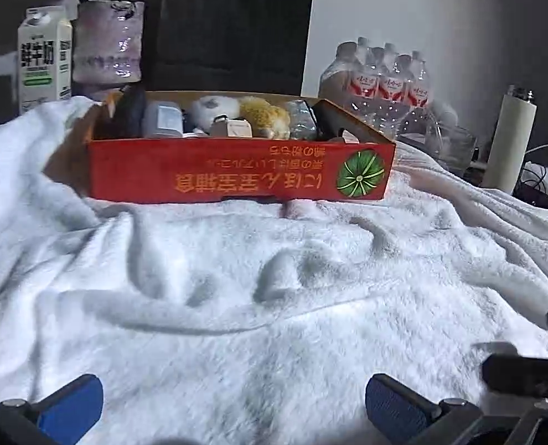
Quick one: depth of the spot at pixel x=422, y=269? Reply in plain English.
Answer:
In camera coordinates, the spot at pixel x=422, y=269 has a depth of 319 mm.
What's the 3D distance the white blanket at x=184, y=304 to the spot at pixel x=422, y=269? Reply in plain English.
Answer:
The distance from the white blanket at x=184, y=304 to the spot at pixel x=422, y=269 is 189 mm.
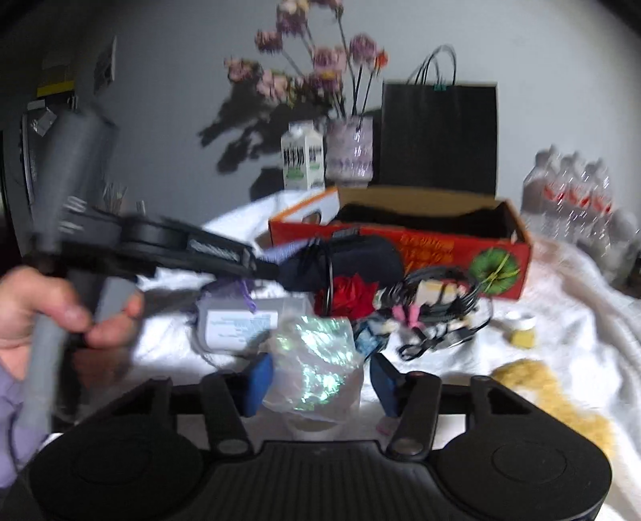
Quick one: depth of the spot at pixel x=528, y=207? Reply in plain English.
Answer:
In camera coordinates, the spot at pixel x=528, y=207 has a depth of 546 mm.
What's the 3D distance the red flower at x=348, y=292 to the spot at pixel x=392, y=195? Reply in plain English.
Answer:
The distance from the red flower at x=348, y=292 to the spot at pixel x=392, y=195 is 327 mm.
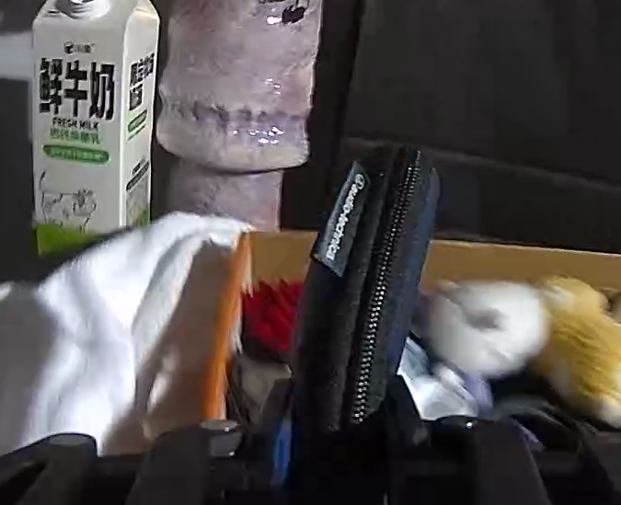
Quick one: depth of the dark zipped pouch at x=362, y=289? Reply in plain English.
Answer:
In camera coordinates, the dark zipped pouch at x=362, y=289 has a depth of 128 mm.
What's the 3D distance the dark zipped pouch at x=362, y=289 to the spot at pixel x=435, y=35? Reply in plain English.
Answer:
The distance from the dark zipped pouch at x=362, y=289 to the spot at pixel x=435, y=35 is 384 mm.
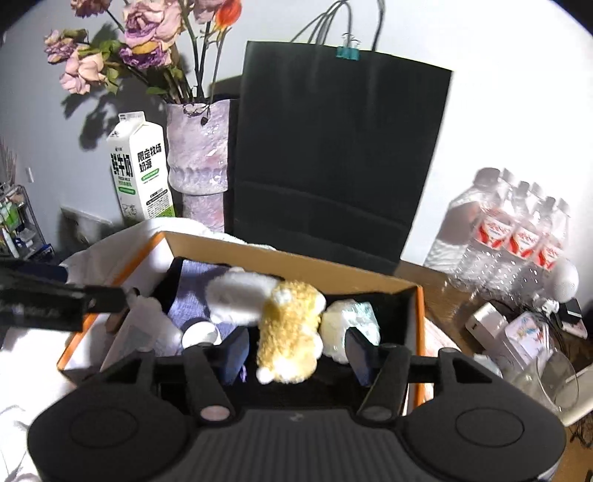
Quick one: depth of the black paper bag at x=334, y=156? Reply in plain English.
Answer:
In camera coordinates, the black paper bag at x=334, y=156 has a depth of 310 mm.
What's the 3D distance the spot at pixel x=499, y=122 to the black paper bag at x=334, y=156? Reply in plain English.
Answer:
The distance from the spot at pixel x=499, y=122 to the black paper bag at x=334, y=156 is 260 mm.
